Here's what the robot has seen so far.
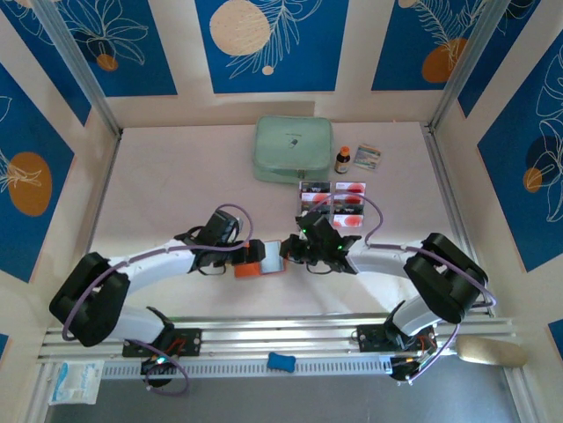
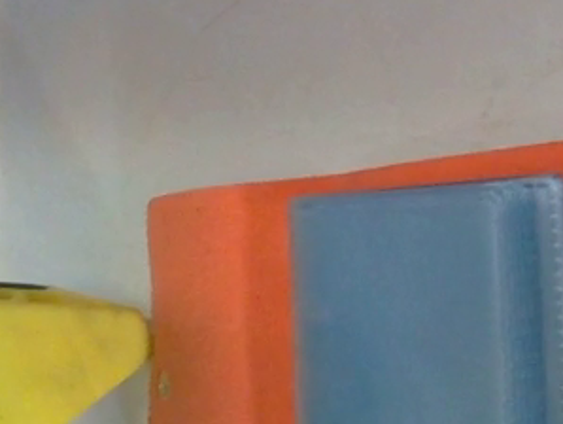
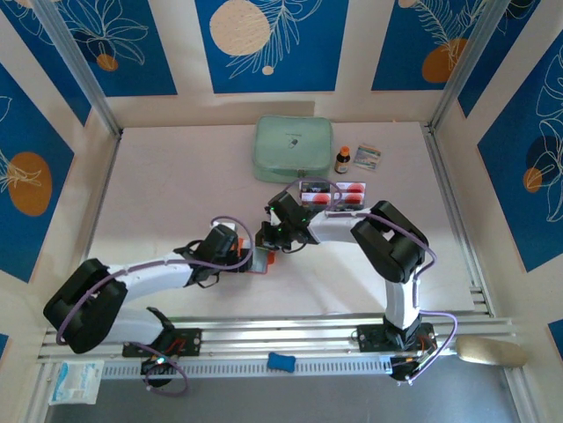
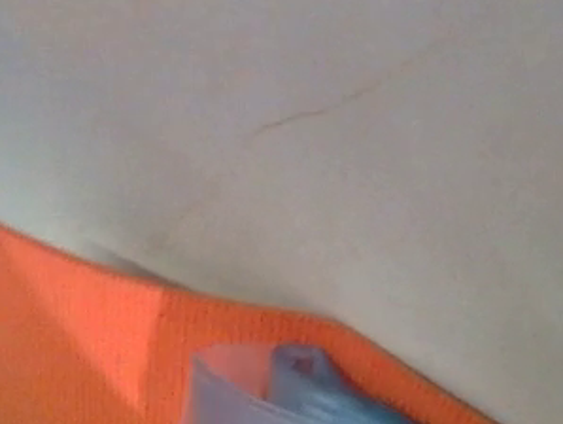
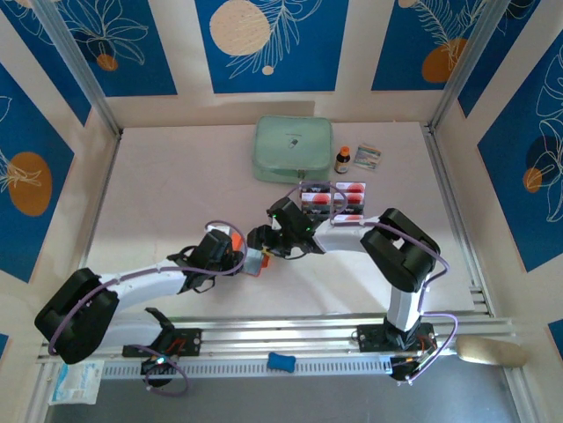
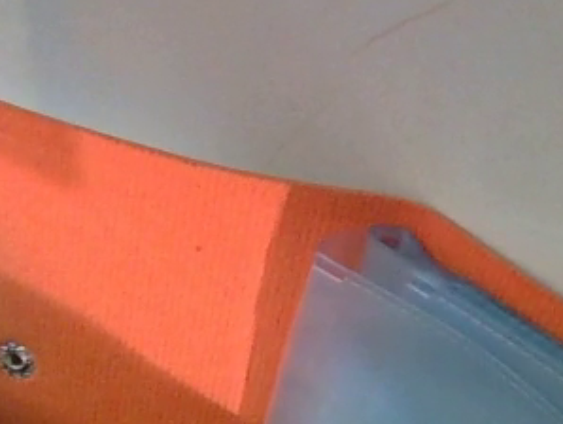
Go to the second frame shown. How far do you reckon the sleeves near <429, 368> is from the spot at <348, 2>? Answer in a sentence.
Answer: The 3D distance between the sleeves near <429, 368> and the spot at <348, 2> comes to 7.8 centimetres.
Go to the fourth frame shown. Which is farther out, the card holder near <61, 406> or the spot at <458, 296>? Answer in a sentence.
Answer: Depth comparison of the card holder near <61, 406> and the spot at <458, 296>: the farther is the card holder near <61, 406>.
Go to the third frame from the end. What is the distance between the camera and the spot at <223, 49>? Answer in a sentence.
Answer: The distance from the camera to the spot at <223, 49> comes out to 12.0 centimetres.
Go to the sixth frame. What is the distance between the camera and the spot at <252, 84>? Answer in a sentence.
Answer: Looking through the camera, the spot at <252, 84> is about 15.4 centimetres away.
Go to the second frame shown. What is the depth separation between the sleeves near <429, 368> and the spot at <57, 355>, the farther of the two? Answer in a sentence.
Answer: With the sleeves near <429, 368> set to zero depth, the spot at <57, 355> sits at 9.4 centimetres.
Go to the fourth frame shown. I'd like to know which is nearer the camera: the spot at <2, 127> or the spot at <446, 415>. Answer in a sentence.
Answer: Looking at the spot at <2, 127> and the spot at <446, 415>, the camera sits closer to the spot at <446, 415>.
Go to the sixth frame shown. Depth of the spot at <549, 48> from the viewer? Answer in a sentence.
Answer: From the lens, the spot at <549, 48> is about 9.7 centimetres away.
